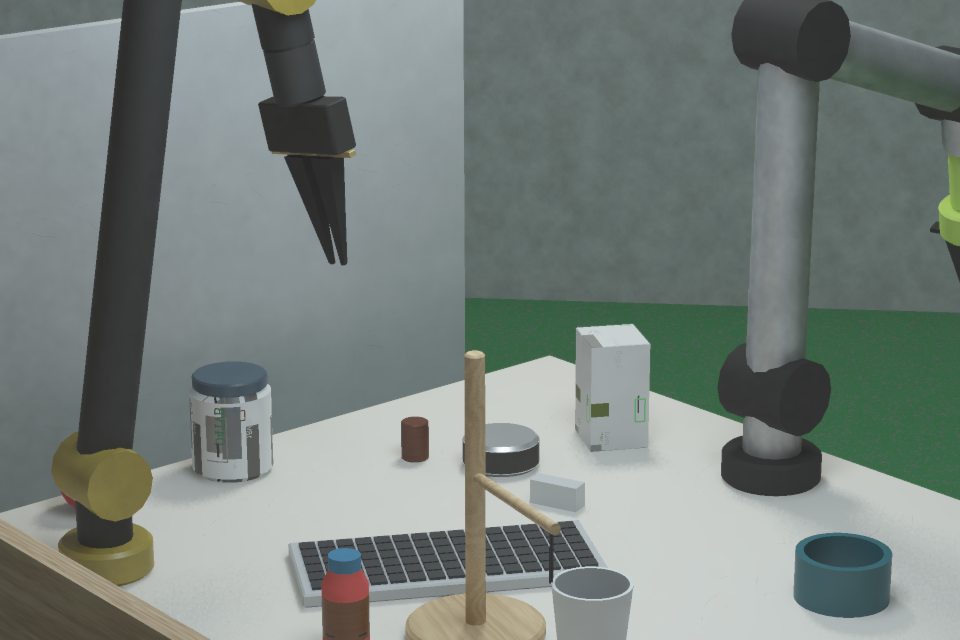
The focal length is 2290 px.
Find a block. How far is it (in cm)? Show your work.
Pixel: (557, 492)
Edges: (530, 487), (584, 498)
Size in pixels = sqrt((584 - 530)**2 + (498 - 487)**2) = 55 px
Actual size ~ 6.0 cm
Distance = focal length * actual size / size in pixels = 2290 * 6.0 / 55 = 249.8 cm
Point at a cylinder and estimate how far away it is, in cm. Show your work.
Pixel: (415, 439)
Edges: (415, 416), (415, 462)
Size in pixels = 462 - 416 = 46 px
Actual size ~ 5.1 cm
Distance = focal length * actual size / size in pixels = 2290 * 5.1 / 46 = 253.9 cm
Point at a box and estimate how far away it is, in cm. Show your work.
Pixel: (612, 387)
Edges: (612, 325), (612, 449)
Size in pixels = 449 - 325 = 124 px
Actual size ~ 14.1 cm
Distance = focal length * actual size / size in pixels = 2290 * 14.1 / 124 = 260.4 cm
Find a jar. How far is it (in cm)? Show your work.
Pixel: (231, 422)
Edges: (228, 362), (233, 482)
Size in pixels = sqrt((233 - 228)**2 + (482 - 362)**2) = 120 px
Actual size ~ 13.2 cm
Distance = focal length * actual size / size in pixels = 2290 * 13.2 / 120 = 251.9 cm
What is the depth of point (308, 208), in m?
2.34
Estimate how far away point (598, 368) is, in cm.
255.0
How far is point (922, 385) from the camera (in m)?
4.97
